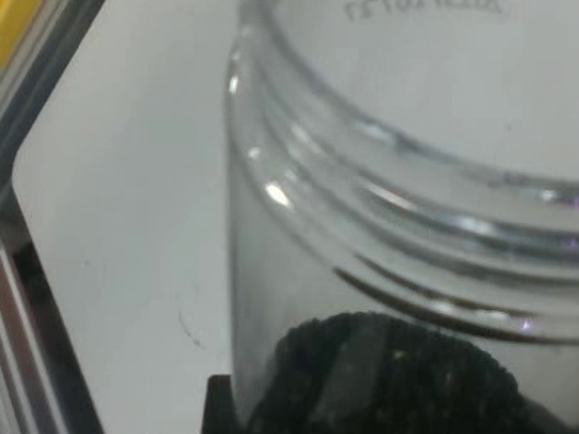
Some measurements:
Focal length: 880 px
How much distance separates the camera from the surface at (143, 264)?
a: 59.3 cm b: 86.9 cm c: 127.4 cm
a
At what distance from the camera does the surface at (92, 168) appear?
a: 266.3 cm b: 66.5 cm c: 33.3 cm d: 133.1 cm
b
Which one's nearer, the surface at (101, 412) or the surface at (6, 203)?
a: the surface at (101, 412) b: the surface at (6, 203)
a
